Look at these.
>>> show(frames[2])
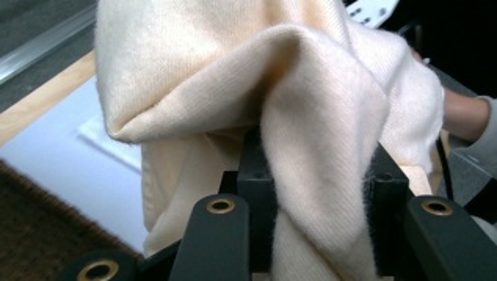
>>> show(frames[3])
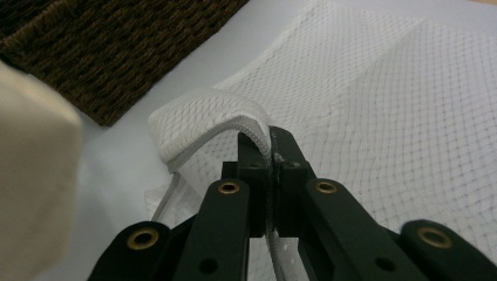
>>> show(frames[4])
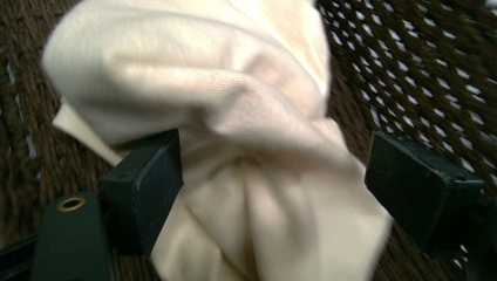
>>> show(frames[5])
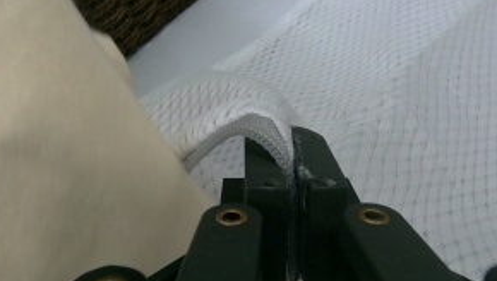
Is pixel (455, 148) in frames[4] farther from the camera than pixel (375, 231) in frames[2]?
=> Yes.
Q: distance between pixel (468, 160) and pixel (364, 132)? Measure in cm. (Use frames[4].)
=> 7.4
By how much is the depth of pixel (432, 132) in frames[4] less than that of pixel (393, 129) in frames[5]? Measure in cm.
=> 5.0
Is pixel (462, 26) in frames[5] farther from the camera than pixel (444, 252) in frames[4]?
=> Yes.
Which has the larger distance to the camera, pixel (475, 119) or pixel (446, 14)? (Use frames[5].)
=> pixel (446, 14)
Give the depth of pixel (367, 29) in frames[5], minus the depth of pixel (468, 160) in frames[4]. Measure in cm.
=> 11.3
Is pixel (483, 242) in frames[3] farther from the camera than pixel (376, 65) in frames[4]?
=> No.
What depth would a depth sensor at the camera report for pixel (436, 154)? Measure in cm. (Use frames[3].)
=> 19.2
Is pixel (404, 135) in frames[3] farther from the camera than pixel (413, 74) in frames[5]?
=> No.
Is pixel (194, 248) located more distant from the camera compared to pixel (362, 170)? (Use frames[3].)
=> No.
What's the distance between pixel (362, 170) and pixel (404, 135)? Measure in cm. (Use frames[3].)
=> 4.6
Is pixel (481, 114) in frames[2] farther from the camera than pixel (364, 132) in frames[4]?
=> Yes.
